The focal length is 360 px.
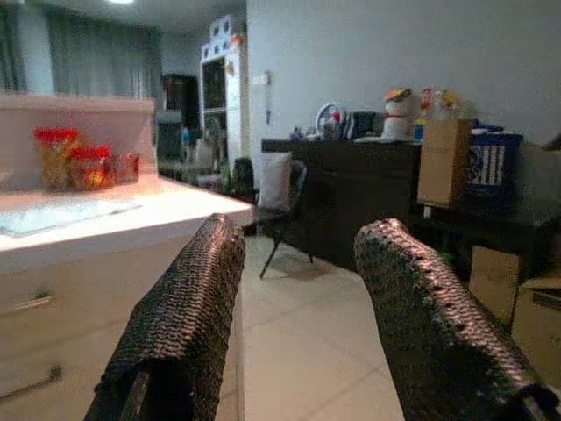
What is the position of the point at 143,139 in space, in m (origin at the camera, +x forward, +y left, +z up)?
(1.016, 0.394, 0.190)

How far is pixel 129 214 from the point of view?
634 millimetres

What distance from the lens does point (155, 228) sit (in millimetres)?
587

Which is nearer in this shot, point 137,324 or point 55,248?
point 137,324

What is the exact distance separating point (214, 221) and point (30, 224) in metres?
0.602

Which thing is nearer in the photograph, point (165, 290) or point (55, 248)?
point (165, 290)

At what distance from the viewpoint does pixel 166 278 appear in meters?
0.071

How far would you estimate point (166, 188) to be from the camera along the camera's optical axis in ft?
2.810

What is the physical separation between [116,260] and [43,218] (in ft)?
0.505

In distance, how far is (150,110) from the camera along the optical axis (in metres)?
1.006

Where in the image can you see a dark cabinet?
[351, 175]

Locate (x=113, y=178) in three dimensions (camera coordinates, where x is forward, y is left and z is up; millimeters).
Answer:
(923, 436, 73)

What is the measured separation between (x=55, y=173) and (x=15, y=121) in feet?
0.496

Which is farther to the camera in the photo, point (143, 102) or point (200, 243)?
point (143, 102)

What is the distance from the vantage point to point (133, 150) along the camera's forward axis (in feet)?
3.297

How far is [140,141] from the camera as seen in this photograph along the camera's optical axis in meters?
1.013

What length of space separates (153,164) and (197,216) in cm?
50.9

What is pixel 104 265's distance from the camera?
0.553m
